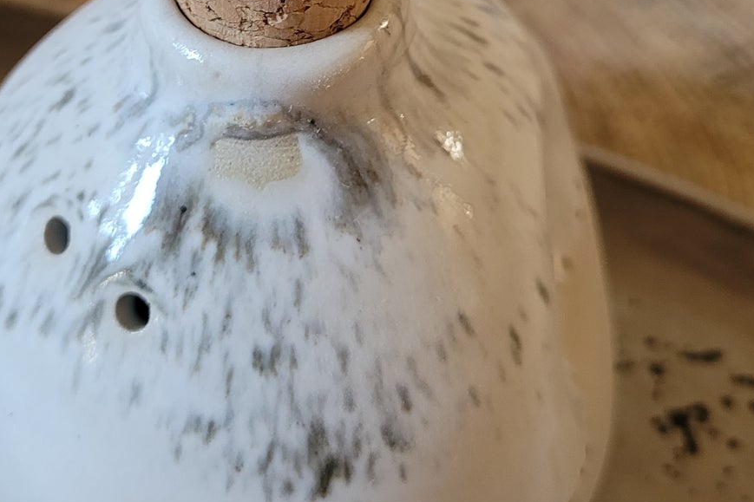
Query: how long the neck of ceramic bottle is?
Result: Around 0.9 inches long.
Query: Need depth of the neck of ceramic bottle from the camera.
Result: 6.3 inches from the camera.
